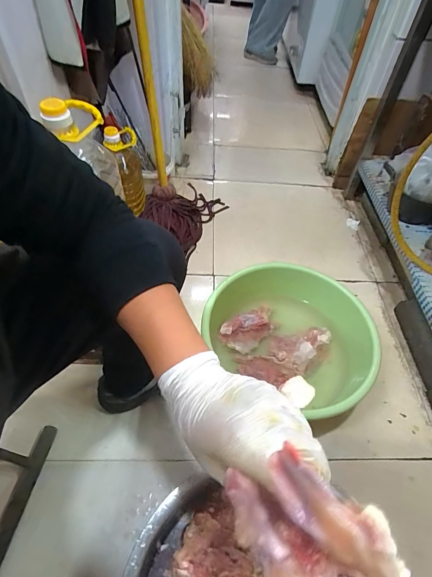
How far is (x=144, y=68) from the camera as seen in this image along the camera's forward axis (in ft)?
4.046

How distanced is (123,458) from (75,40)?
1137 mm

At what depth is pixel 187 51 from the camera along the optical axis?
1.951m

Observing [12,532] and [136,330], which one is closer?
[136,330]

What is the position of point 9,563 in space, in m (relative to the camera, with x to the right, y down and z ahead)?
(-0.405, 0.540, 0.614)

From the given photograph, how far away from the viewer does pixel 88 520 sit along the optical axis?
66.7 cm

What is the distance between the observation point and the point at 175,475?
72.5cm

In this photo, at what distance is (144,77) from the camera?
49.01 inches

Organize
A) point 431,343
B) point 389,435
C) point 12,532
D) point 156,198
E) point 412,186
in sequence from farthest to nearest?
point 156,198 → point 412,186 → point 431,343 → point 389,435 → point 12,532

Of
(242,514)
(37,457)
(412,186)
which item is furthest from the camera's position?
(412,186)

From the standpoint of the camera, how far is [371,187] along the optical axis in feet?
4.553

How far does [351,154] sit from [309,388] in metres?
1.646

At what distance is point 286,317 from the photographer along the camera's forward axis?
39.15 inches

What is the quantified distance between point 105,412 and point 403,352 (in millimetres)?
904

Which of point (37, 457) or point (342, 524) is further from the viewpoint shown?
point (37, 457)

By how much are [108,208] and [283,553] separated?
353 mm

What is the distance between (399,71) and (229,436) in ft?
4.014

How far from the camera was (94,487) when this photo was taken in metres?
0.709

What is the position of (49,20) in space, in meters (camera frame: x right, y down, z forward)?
(-0.448, -0.719, 0.926)

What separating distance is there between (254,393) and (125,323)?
0.515 ft

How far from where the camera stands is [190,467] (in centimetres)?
73.2

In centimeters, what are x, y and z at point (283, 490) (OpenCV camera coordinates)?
(4.8, 14.4, 22.2)

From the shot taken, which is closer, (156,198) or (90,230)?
(90,230)
